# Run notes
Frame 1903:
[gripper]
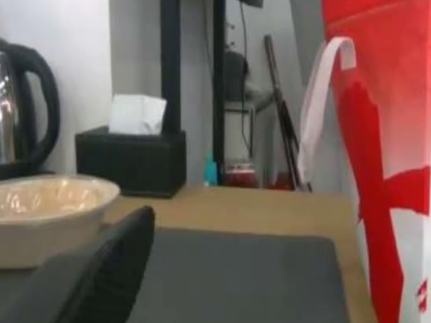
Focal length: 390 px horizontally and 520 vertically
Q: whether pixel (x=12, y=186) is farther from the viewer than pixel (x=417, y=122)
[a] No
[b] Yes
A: b
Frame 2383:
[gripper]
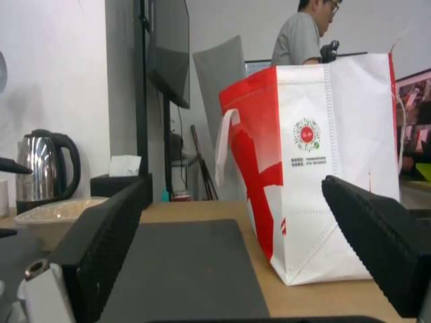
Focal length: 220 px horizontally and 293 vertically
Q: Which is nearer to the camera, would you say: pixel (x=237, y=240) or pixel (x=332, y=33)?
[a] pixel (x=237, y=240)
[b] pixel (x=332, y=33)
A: a
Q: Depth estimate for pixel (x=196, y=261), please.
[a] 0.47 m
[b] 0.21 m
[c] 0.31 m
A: a
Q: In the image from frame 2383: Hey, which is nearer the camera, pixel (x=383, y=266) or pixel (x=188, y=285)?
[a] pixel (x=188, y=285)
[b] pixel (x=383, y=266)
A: b
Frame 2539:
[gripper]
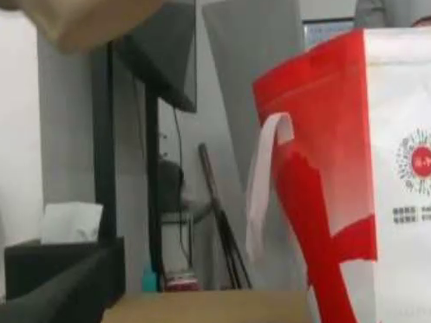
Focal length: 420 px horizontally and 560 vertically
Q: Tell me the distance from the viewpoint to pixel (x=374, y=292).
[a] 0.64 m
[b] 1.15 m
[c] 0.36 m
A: c
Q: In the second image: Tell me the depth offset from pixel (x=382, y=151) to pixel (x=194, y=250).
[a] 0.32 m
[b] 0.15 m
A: b
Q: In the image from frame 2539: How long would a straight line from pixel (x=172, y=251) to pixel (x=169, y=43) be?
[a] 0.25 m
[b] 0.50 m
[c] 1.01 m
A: c
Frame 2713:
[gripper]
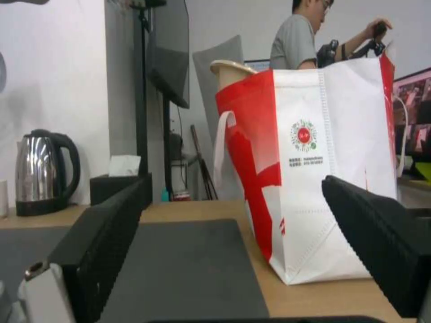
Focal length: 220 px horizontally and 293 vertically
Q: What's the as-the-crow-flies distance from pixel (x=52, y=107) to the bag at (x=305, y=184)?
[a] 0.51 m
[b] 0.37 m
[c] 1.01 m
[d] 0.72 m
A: c
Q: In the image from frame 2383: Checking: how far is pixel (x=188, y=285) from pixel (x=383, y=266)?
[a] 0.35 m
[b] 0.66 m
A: a
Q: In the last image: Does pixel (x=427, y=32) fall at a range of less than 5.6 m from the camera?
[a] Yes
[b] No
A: a
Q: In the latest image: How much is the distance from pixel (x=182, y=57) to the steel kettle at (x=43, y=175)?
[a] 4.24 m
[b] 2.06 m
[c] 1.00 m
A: c
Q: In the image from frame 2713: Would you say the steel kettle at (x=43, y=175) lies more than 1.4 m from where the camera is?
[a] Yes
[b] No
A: b
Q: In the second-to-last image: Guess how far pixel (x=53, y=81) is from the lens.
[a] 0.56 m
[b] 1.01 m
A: b
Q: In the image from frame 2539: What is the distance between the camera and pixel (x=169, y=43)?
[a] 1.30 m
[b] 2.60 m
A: a
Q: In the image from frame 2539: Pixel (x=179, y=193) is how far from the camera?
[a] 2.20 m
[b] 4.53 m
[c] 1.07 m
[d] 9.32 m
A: a
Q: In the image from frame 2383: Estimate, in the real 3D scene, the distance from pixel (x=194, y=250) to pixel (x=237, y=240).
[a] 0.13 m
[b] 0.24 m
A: a
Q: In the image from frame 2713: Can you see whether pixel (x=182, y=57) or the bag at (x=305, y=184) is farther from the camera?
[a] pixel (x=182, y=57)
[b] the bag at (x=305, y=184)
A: a
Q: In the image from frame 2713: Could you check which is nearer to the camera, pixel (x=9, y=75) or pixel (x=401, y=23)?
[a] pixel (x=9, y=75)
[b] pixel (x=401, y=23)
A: a
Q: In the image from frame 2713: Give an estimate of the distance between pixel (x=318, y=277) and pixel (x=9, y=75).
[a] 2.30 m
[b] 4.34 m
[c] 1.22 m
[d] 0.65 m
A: c
